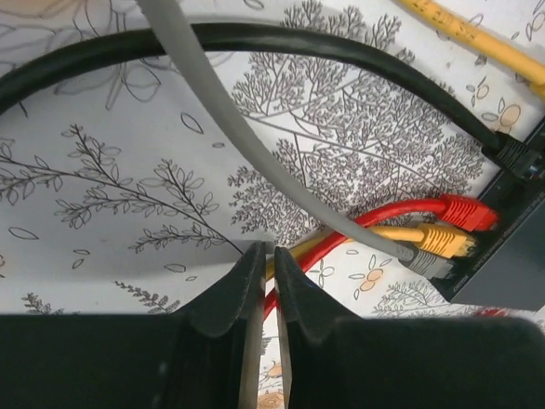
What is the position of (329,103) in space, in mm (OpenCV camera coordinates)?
(19, -34, 123)

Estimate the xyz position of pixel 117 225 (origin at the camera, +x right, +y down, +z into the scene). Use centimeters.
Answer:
(-5.2, 0.7, 12.2)

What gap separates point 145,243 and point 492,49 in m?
0.139

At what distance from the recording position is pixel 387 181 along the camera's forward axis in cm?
15.3

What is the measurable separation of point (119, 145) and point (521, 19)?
0.144m

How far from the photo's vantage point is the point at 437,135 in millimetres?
147

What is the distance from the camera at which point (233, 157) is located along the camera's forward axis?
0.122m

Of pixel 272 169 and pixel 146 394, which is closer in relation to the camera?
pixel 146 394

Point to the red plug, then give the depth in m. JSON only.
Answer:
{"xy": [461, 212], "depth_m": 0.168}

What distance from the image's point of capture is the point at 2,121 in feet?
0.307

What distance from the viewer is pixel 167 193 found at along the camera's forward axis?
122 millimetres

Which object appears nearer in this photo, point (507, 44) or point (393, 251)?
point (507, 44)

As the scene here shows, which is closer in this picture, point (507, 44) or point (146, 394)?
point (146, 394)

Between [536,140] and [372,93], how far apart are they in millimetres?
93

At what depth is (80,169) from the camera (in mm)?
108

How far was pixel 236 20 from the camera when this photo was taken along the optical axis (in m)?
0.099

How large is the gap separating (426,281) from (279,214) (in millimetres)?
120

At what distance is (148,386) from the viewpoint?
33mm
